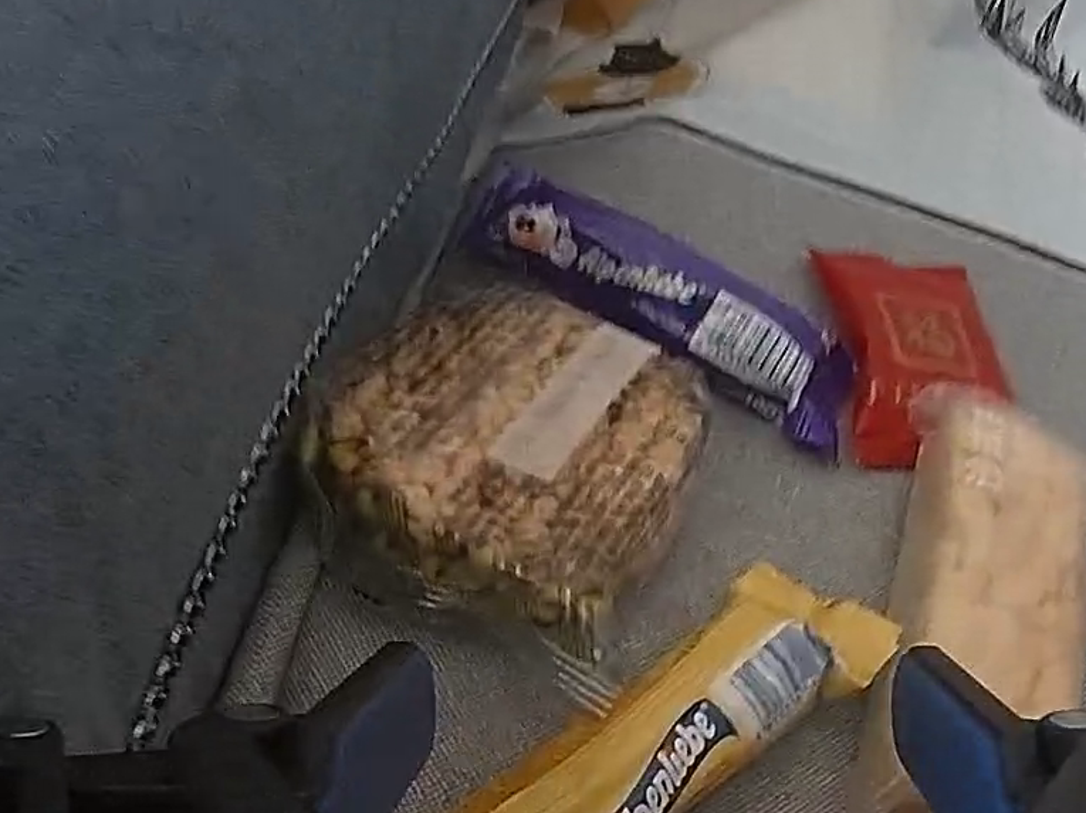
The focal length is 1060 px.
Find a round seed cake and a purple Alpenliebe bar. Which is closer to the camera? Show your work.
Round seed cake: pixel (508, 447), depth ≈ 21.4 cm
Purple Alpenliebe bar: pixel (643, 301), depth ≈ 27.0 cm
Comparison: 21.4 < 27.0
Answer: round seed cake
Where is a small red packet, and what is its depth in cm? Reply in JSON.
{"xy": [916, 348], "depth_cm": 28.6}
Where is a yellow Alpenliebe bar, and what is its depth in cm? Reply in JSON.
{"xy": [643, 782], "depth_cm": 17.3}
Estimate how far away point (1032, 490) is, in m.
0.239
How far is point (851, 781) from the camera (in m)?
0.200
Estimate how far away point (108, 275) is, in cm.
11.5
